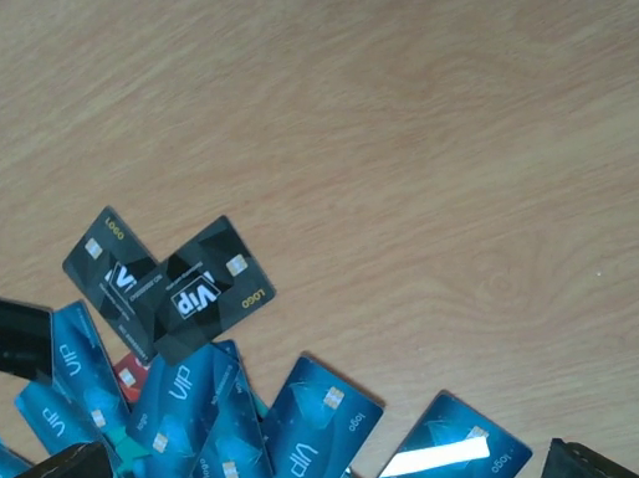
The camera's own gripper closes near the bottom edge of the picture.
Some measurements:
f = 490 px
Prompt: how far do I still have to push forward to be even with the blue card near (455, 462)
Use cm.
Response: 11.7

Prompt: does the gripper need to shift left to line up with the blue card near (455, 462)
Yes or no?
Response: No.

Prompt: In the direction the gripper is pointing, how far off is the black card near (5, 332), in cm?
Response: 21.8

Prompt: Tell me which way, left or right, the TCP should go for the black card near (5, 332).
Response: left

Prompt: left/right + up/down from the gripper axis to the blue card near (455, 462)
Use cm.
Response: right: 6.6, down: 11.5

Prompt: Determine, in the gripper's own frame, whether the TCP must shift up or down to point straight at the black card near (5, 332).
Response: down

